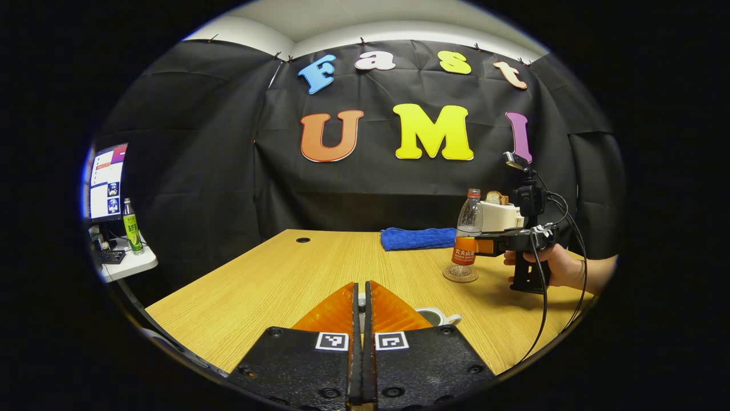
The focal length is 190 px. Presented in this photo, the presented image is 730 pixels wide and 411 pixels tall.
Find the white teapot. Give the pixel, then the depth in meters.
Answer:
[436, 315], 0.153 meters

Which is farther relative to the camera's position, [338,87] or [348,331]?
[338,87]

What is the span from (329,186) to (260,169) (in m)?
0.377

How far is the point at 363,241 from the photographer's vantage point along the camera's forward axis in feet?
2.014

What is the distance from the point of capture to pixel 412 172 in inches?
27.22

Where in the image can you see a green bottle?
(132,228)

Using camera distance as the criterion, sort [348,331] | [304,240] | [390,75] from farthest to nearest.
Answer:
[390,75] → [304,240] → [348,331]

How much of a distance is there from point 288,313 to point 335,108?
89.9 cm

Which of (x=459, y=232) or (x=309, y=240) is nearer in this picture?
(x=459, y=232)

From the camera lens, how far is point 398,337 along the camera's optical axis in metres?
0.064

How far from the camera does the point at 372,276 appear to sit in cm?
36.6

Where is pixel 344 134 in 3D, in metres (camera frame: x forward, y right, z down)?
(0.733, -0.090, -0.365)

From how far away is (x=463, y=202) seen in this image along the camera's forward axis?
26.36 inches

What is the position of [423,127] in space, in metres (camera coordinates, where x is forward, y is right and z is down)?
(0.665, 0.249, -0.382)

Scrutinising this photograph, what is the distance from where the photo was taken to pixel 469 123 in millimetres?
616

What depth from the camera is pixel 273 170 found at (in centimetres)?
76.7

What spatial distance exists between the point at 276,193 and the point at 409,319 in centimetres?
84.8

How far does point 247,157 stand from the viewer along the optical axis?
2.308 feet

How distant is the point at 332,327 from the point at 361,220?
659mm
